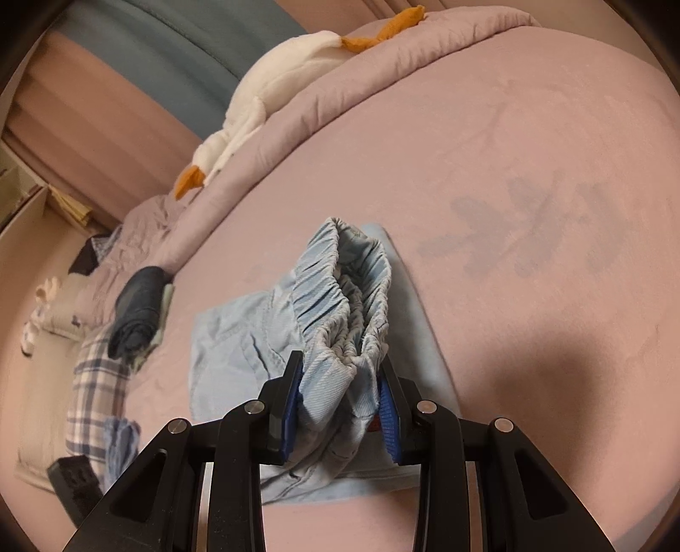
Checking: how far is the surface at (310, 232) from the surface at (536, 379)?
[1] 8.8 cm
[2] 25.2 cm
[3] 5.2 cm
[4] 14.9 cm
2
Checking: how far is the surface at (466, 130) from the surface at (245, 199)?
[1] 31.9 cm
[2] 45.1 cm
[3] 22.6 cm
2
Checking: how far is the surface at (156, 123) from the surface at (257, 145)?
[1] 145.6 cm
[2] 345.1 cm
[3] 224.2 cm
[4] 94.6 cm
4
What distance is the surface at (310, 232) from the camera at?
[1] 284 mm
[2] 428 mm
1
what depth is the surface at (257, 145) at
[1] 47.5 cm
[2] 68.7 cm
1
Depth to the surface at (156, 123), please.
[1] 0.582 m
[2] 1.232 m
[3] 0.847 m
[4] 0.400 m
3
